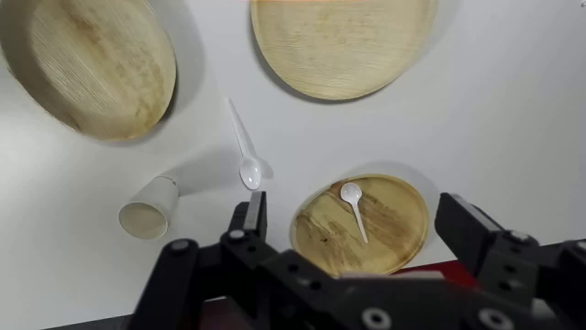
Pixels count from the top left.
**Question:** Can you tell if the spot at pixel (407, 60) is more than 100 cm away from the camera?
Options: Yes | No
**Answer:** No

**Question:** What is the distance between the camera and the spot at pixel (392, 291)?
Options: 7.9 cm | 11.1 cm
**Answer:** 7.9 cm

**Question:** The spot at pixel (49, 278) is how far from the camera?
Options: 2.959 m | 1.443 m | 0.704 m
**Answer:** 0.704 m

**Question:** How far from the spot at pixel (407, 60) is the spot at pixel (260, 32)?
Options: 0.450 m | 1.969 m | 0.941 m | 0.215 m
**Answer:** 0.215 m

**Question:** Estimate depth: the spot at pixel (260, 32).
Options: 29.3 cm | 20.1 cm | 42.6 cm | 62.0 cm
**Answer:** 42.6 cm

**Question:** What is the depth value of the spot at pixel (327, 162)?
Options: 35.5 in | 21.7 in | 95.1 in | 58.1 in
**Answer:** 21.7 in

